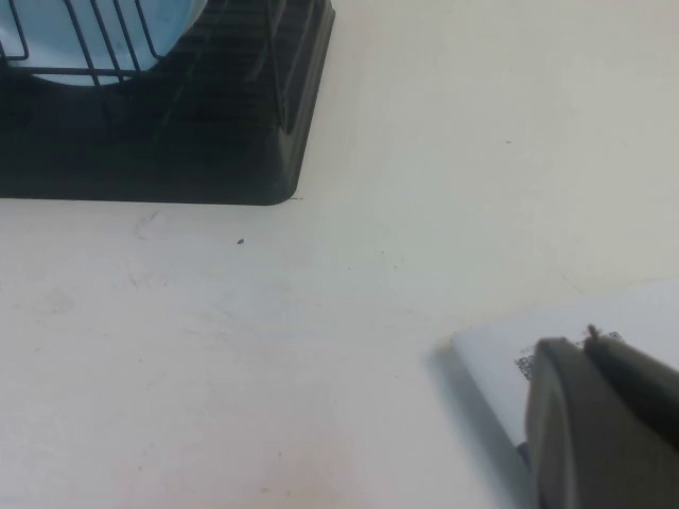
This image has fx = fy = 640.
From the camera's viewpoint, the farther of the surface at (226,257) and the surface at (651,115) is the surface at (651,115).
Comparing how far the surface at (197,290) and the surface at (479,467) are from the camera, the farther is the surface at (197,290).
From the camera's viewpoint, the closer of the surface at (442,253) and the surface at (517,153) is the surface at (442,253).
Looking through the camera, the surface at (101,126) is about 388mm away.
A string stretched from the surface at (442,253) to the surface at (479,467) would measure 125mm.
